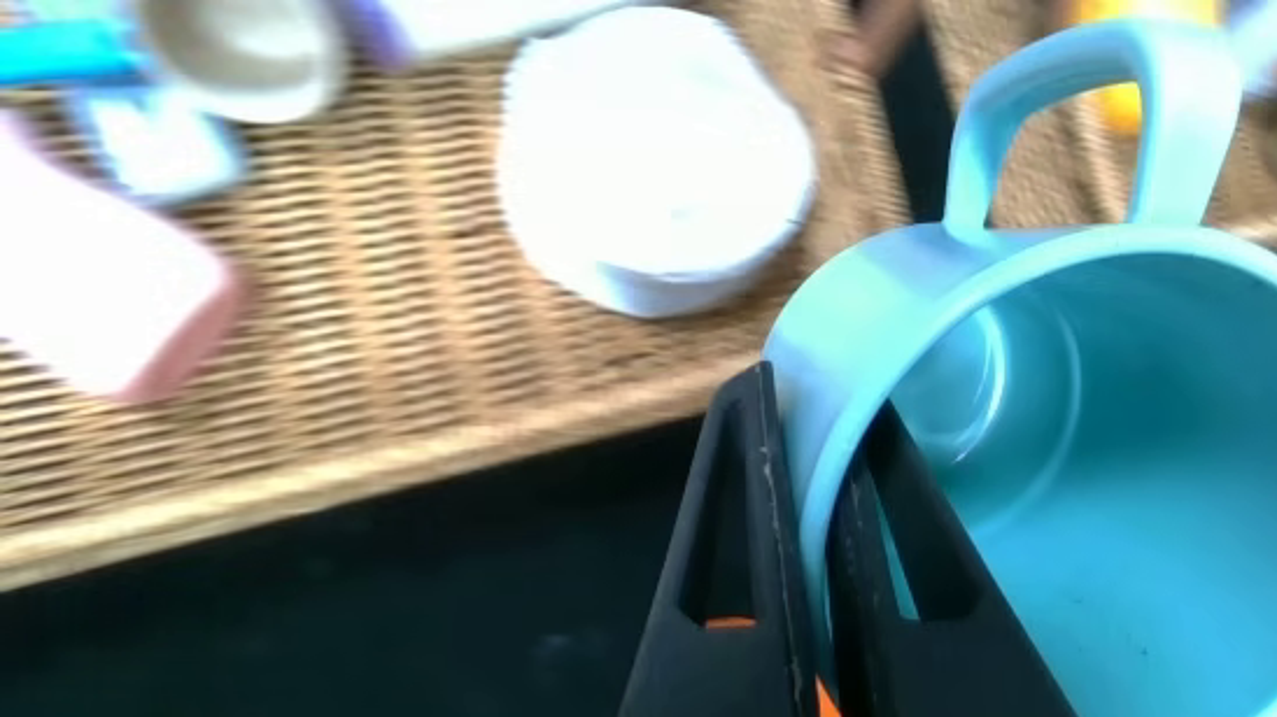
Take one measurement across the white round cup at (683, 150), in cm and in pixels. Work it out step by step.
Real size ≈ 10.9 cm
Edge pixels: (506, 216), (795, 110)
Apparent size = √((795 − 506)² + (216 − 110)²) = 308 px
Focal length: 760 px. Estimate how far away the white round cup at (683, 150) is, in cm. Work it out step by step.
Distance from the camera = focal length × real size / apparent size = 760 × 10.9 / 308 = 26.9 cm
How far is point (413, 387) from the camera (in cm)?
26.1
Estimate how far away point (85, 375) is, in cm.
20.1
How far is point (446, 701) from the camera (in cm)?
25.2
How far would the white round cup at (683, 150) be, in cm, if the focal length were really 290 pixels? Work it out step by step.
Distance from the camera = focal length × real size / apparent size = 290 × 10.9 / 308 = 10.3 cm
